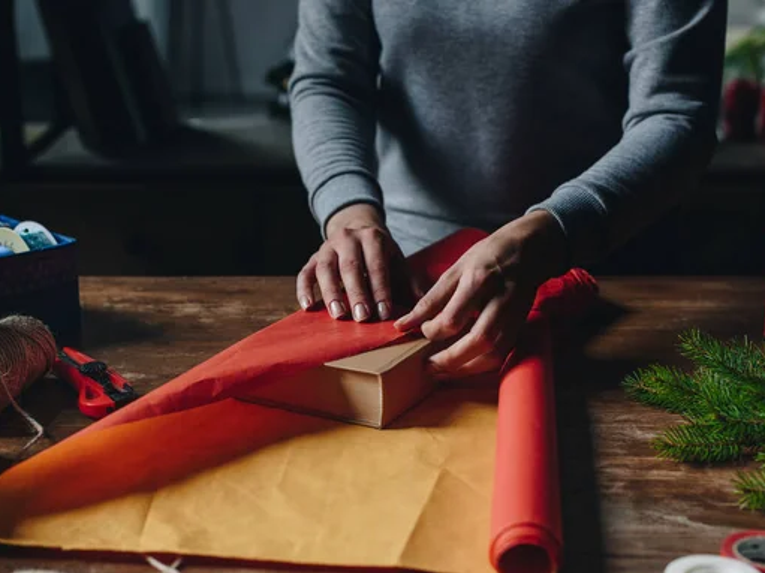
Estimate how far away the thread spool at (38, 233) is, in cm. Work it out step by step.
Edges: (13, 227), (57, 244)
Actual size across the line of sight ~ 5.2 cm
Size in pixels = sqrt((57 - 13)**2 + (244 - 227)**2) = 47 px
Focal length ~ 960 px
Depth = focal length * actual size / size in pixels = 960 * 5.2 / 47 = 106.2 cm
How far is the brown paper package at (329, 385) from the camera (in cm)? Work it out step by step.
Edges: (247, 399), (437, 347)
Actual size across the line of sight ~ 16.8 cm
Size in pixels = sqrt((437 - 247)**2 + (399 - 347)**2) = 197 px
Depth = focal length * actual size / size in pixels = 960 * 16.8 / 197 = 81.9 cm
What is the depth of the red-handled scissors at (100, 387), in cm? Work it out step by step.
Edges: (64, 347), (108, 415)
Actual size across the line of sight ~ 7.5 cm
Size in pixels = sqrt((108 - 64)**2 + (415 - 347)**2) = 81 px
Depth = focal length * actual size / size in pixels = 960 * 7.5 / 81 = 88.9 cm
